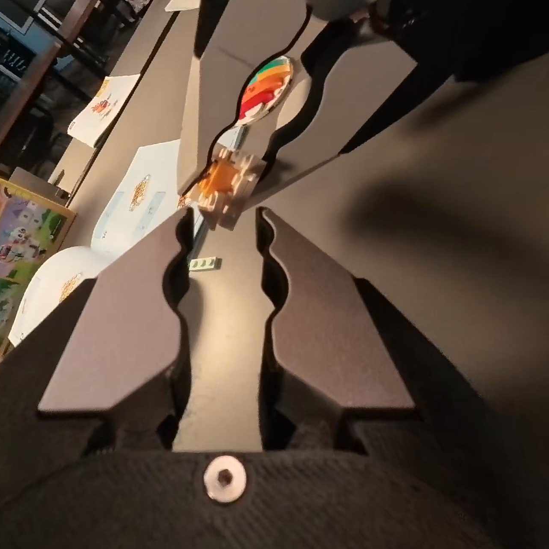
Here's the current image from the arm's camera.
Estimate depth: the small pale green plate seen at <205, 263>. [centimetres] 23
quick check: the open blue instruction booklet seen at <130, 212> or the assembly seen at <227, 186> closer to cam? assembly
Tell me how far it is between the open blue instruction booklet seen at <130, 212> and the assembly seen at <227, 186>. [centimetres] 21
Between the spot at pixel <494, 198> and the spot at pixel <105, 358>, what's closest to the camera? spot at pixel <105, 358>
